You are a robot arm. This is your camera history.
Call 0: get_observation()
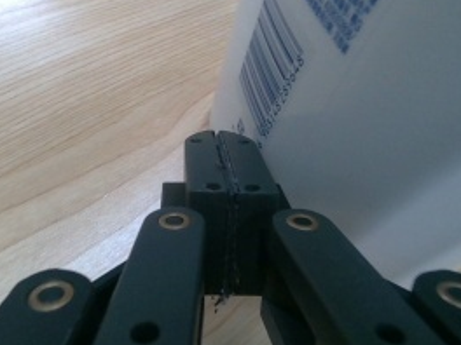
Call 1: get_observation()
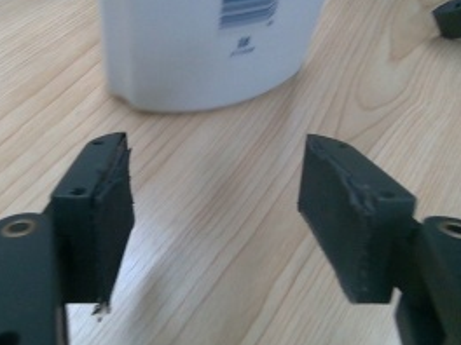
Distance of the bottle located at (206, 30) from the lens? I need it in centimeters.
around 13.9 cm
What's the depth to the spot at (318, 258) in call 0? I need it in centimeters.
around 6.7 cm
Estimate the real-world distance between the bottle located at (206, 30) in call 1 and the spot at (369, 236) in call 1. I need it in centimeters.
around 9.5 cm
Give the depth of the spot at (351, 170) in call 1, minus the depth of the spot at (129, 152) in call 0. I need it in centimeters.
-5.3 cm
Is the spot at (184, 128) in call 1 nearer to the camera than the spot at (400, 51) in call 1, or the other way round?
the spot at (184, 128) in call 1
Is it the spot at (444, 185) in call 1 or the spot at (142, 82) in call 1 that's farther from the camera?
the spot at (444, 185) in call 1
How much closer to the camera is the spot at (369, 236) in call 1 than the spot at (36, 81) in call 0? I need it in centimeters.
7.0 cm
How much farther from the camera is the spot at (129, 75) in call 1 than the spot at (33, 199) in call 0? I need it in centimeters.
2.8 cm
